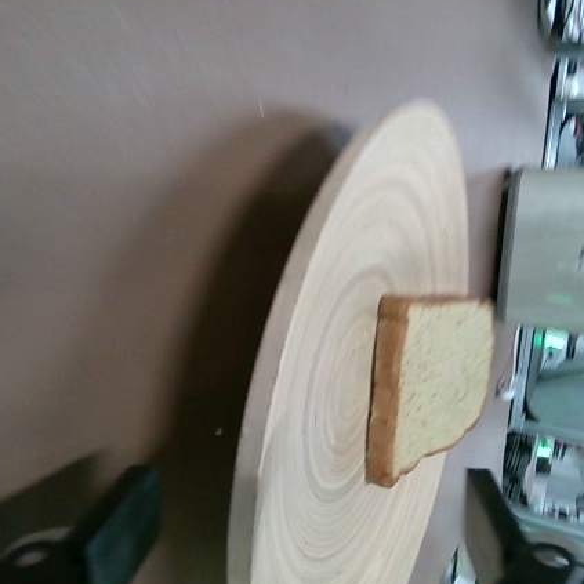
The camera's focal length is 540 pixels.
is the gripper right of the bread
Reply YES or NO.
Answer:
NO
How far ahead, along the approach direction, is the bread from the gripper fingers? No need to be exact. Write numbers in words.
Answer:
six inches
